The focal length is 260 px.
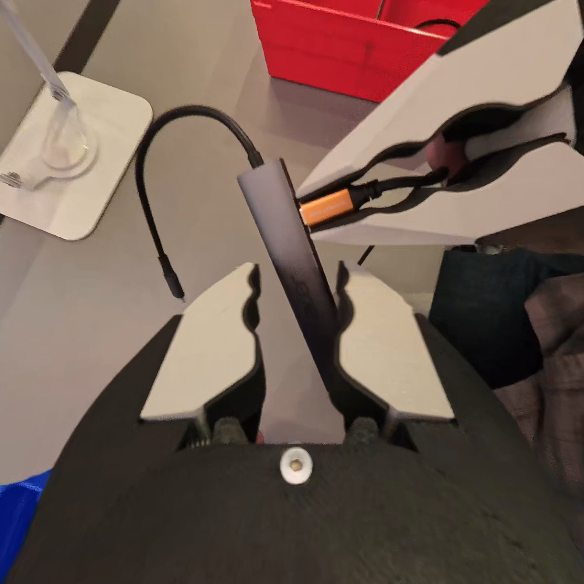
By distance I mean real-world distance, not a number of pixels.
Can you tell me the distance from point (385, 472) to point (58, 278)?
0.441 m

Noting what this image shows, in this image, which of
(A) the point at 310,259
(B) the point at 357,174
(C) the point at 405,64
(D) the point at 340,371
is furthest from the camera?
(C) the point at 405,64

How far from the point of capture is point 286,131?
14.22 inches

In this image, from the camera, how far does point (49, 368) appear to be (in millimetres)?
334

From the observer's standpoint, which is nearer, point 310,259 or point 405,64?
point 310,259

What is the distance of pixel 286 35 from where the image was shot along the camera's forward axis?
30.2 cm

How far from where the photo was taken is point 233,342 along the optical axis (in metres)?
0.081

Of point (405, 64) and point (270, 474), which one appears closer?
point (270, 474)

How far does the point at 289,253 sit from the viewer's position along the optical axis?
11.7 centimetres

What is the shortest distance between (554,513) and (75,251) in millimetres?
461

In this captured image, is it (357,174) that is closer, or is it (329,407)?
(357,174)

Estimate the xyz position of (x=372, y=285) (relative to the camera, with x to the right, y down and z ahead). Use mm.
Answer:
(33, -3, 105)

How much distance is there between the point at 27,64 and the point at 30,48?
0.521ft

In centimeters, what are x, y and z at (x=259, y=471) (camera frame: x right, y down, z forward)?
(-0.6, 3.3, 4.9)

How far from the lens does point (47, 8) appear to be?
0.403m

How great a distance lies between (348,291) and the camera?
10.1 centimetres

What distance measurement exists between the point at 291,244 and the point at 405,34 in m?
0.314

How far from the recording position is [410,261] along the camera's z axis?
330 mm

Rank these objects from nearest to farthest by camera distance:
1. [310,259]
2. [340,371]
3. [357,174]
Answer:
[340,371]
[357,174]
[310,259]

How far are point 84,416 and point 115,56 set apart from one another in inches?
21.52

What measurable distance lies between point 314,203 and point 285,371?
25.2 cm

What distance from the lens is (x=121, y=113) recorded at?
1.217 ft

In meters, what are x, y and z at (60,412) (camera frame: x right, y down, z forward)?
(-0.277, 0.143, 0.326)
